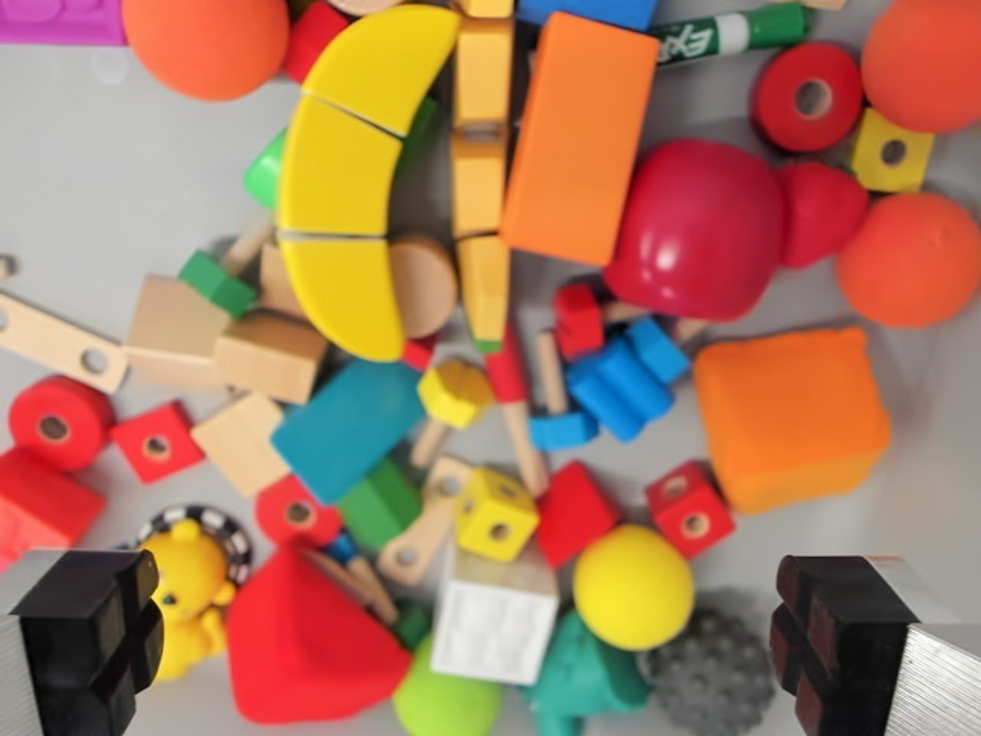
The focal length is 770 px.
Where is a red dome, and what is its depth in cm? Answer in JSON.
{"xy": [698, 227], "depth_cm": 31.0}
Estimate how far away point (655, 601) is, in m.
0.385
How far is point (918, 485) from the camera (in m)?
0.410
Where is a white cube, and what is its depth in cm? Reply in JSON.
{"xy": [494, 618], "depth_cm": 39.2}
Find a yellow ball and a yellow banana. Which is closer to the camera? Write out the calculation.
Yellow ball: at (632, 586), depth ≈ 38.3 cm
Yellow banana: at (350, 184), depth ≈ 30.2 cm
Compare the depths: 30.2 < 38.3
Answer: yellow banana
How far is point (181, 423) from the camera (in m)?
0.399
